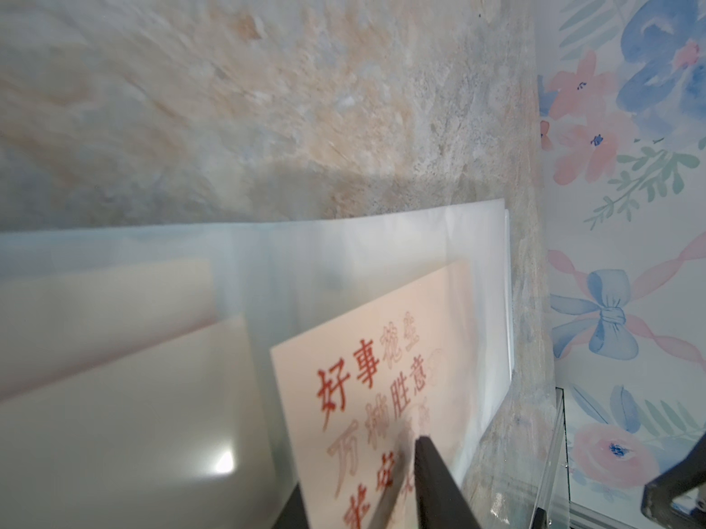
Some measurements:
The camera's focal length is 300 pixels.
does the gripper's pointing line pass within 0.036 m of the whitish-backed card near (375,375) yes
